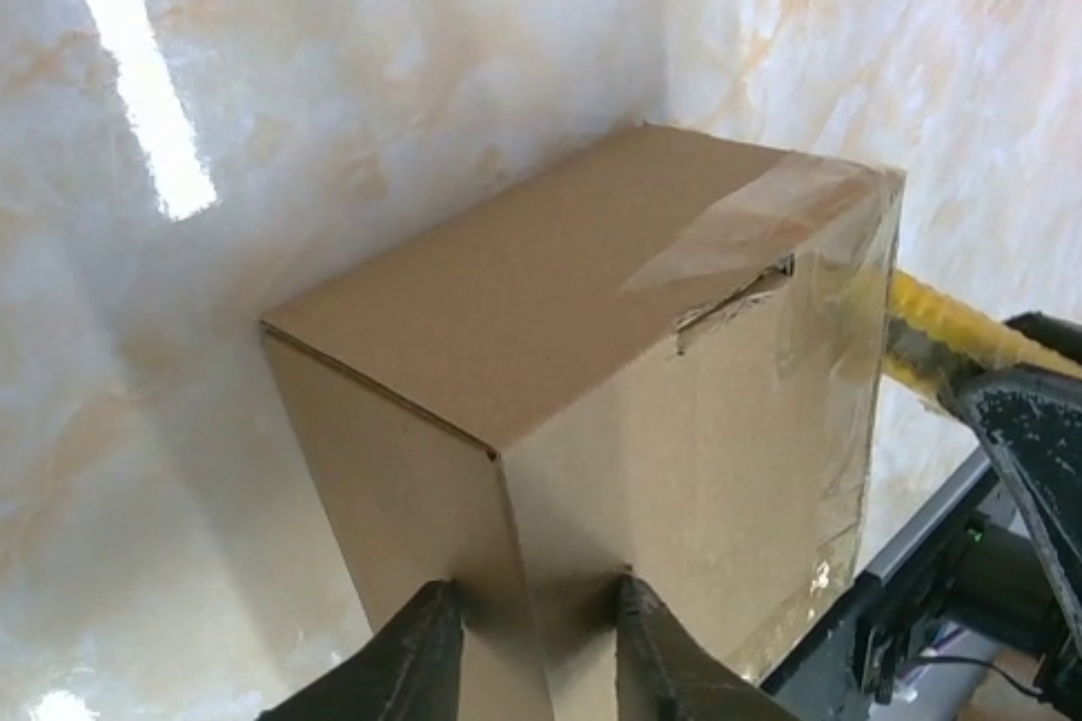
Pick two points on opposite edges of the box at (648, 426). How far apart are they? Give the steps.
Physical size ≈ 10.9 cm
Edge pixels: (522, 182), (760, 643)
Apparent size = √((760 − 522)² + (643 − 182)²) = 519 px
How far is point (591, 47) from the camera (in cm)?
17.3
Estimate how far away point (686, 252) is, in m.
0.14
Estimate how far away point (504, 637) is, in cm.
13.9
